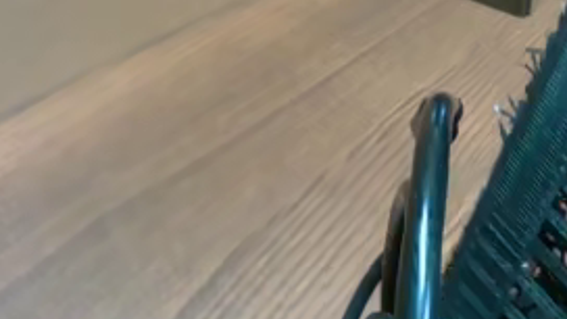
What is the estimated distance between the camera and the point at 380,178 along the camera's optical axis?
0.606 metres

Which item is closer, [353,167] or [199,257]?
[199,257]

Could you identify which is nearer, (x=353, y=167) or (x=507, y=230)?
(x=507, y=230)

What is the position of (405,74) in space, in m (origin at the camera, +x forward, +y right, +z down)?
(0.727, 0.133, -0.093)

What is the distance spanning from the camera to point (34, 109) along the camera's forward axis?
0.663 metres

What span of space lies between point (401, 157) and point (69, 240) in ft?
0.924

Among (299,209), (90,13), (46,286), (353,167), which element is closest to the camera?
(46,286)

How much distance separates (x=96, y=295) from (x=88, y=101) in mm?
225

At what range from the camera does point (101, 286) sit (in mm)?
521

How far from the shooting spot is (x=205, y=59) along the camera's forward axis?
73.2 cm

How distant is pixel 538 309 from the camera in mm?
96

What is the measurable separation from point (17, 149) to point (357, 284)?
0.312 m

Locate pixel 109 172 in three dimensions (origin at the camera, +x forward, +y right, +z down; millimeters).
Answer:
(608, -140, 9)

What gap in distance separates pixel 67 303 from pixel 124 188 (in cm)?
11.2

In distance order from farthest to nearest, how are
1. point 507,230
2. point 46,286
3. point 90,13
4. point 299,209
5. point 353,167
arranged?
point 90,13
point 353,167
point 299,209
point 46,286
point 507,230

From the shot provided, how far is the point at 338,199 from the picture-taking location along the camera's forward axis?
1.929 feet

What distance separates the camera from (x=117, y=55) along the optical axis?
2.369 feet

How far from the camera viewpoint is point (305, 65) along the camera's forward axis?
0.733 meters

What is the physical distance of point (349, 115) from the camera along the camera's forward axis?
67.1 cm

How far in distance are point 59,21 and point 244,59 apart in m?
0.179

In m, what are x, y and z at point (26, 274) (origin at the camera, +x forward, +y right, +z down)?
(0.529, -0.175, 0.079)

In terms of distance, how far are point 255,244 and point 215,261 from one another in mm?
32
